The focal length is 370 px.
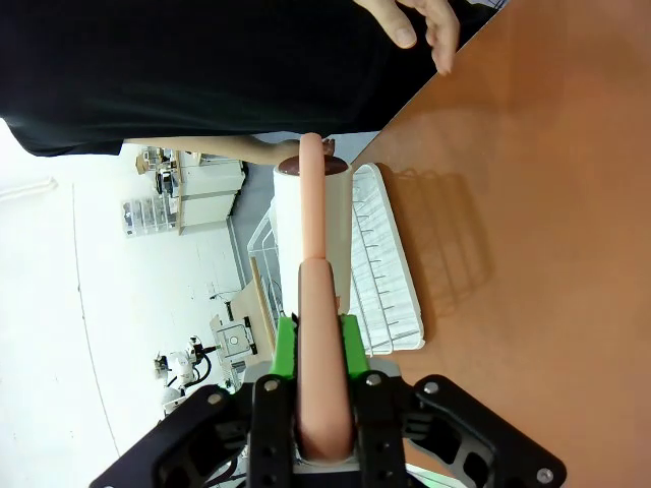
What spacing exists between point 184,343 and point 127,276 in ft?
4.456

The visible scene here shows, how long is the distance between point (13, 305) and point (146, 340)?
7.574 feet

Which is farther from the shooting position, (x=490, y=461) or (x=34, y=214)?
(x=34, y=214)

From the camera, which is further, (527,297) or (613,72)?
(527,297)

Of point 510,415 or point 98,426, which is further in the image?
point 98,426

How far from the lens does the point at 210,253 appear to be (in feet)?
18.944

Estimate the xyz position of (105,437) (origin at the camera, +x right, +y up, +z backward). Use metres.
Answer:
(-3.364, -2.848, -4.385)

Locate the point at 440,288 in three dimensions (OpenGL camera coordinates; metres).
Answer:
(0.163, -0.054, -0.507)

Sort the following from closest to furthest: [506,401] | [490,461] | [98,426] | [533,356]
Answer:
[490,461]
[533,356]
[506,401]
[98,426]

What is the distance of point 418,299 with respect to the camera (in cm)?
55.7

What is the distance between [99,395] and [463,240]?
229.97 inches

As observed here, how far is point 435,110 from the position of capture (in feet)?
1.494

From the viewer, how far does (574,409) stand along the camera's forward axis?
0.318m

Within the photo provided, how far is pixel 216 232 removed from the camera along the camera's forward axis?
5.891 meters

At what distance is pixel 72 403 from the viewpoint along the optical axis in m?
4.285

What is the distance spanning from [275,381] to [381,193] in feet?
1.674

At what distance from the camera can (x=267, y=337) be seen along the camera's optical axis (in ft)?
6.605

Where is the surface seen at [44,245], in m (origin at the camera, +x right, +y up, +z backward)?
(-4.350, 0.077, -4.514)

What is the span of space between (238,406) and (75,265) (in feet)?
19.590

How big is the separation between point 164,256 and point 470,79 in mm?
5703

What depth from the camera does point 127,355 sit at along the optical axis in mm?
4854

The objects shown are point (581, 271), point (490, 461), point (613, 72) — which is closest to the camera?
point (490, 461)

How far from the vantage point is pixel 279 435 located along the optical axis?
0.086 meters
